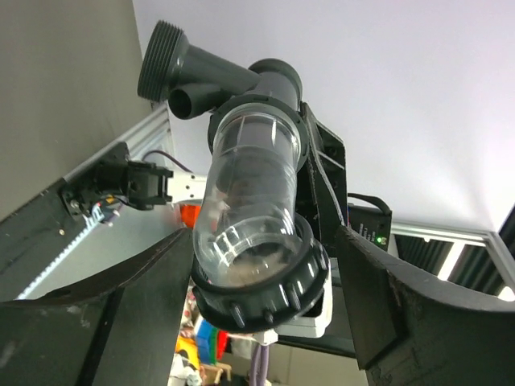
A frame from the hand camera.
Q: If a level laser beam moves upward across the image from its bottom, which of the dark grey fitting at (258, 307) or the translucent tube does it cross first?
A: the dark grey fitting
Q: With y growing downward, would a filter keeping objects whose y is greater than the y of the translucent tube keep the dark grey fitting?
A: yes
